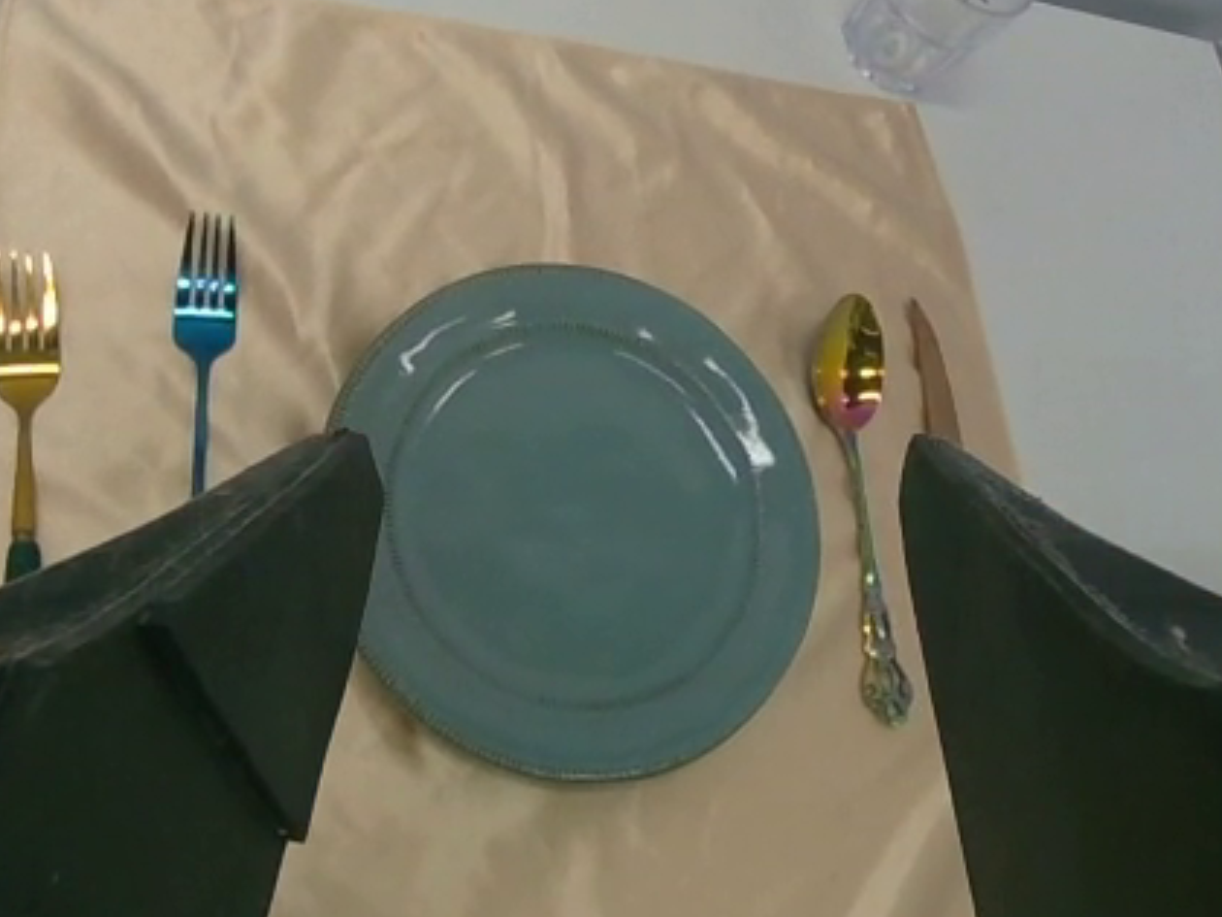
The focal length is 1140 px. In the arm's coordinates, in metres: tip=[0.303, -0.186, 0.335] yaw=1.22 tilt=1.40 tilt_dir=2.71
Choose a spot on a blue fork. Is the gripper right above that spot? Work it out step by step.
Blue fork: at (205, 315)
Where the gripper would land: (304, 748)
Gap right in the image ≈ -0.066 m
Gap up in the image ≈ 0.162 m
Image right, in the arm's axes = (cos(yaw), sin(yaw)) = (cos(1.22), sin(1.22)) = (0.344, 0.939)
Image up, in the arm's axes = (-sin(yaw), cos(yaw)) = (-0.939, 0.344)
Move = gap right × image right + gap up × image up = -0.066 × (0.344, 0.939) + 0.162 × (-0.939, 0.344) = (-0.175, -0.006) m
New position = tip + move = (0.303, -0.186) + (-0.175, -0.006) = (0.128, -0.192) m
Distance to move = √((-0.175)² + (-0.006)²) = 0.175 m
Lined up (within 0.02 m)? 0.175 ≥ 0.02, so no
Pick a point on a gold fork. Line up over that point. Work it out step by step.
Gold fork: at (21, 359)
Where the gripper would land: (304, 748)
Gap right in the image ≈ -0.126 m
Gap up in the image ≈ 0.131 m
Image right, in the arm's axes = (cos(yaw), sin(yaw)) = (cos(1.22), sin(1.22)) = (0.344, 0.939)
Image up, in the arm's axes = (-sin(yaw), cos(yaw)) = (-0.939, 0.344)
Move = gap right × image right + gap up × image up = -0.126 × (0.344, 0.939) + 0.131 × (-0.939, 0.344) = (-0.166, -0.073) m
New position = tip + move = (0.303, -0.186) + (-0.166, -0.073) = (0.137, -0.259) m
Distance to move = √((-0.166)² + (-0.073)²) = 0.181 m
Lined up already (within 0.02 m)? 0.181 ≥ 0.02, so no
